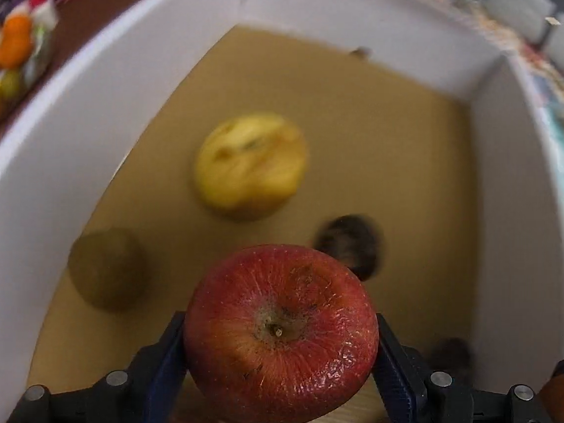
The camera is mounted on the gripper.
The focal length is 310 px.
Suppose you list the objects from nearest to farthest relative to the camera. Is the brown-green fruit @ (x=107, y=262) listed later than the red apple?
Yes

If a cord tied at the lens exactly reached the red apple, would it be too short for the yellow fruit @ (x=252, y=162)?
Yes

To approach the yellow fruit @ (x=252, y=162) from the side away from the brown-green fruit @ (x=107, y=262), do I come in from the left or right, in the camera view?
Right

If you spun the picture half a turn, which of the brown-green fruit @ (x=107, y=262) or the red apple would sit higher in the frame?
The red apple

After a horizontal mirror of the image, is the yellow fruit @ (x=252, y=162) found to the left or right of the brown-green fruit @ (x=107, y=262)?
Left

